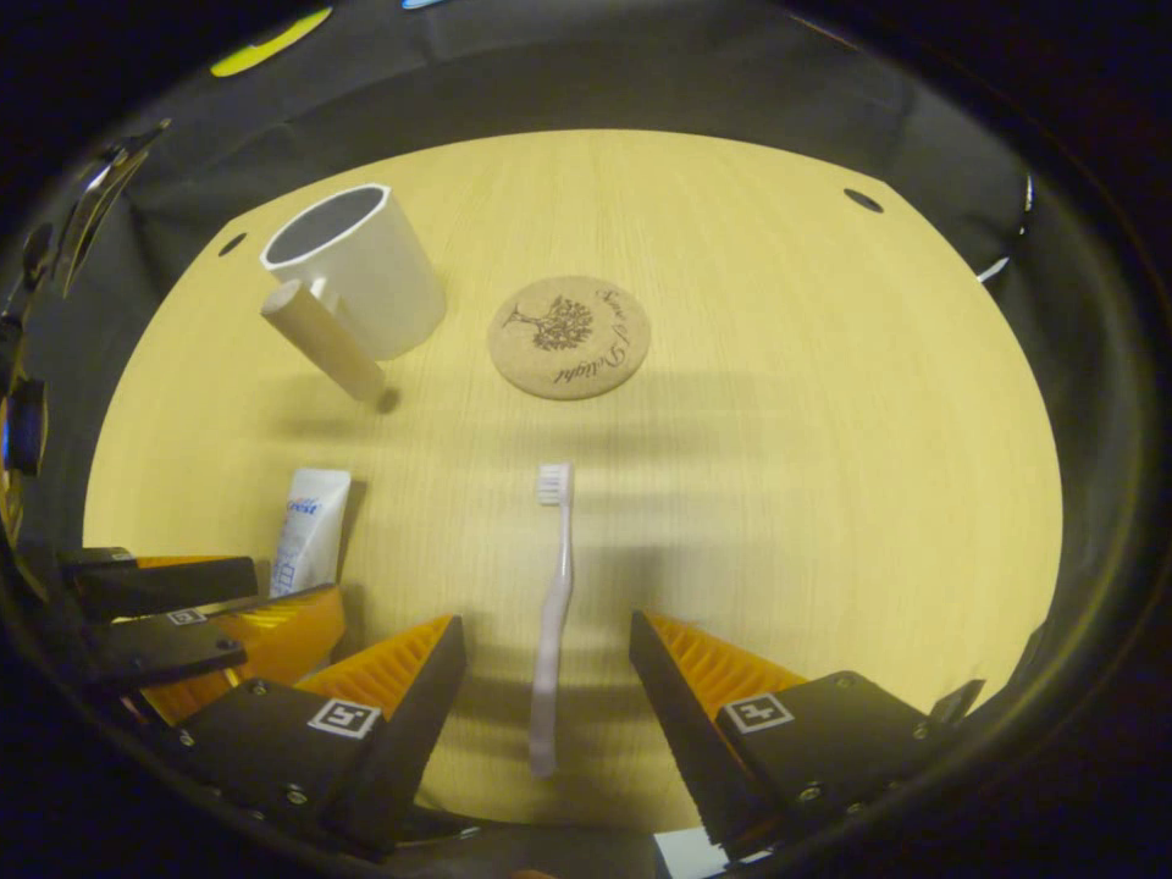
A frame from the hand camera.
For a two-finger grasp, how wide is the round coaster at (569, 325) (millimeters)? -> 79 millimeters.
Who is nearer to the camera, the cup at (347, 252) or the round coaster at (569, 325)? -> The cup.
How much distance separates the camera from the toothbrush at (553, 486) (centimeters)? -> 16.0 centimeters.
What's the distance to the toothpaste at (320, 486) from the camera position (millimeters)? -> 152 millimeters.
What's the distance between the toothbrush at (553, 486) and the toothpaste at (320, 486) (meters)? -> 0.104 meters.
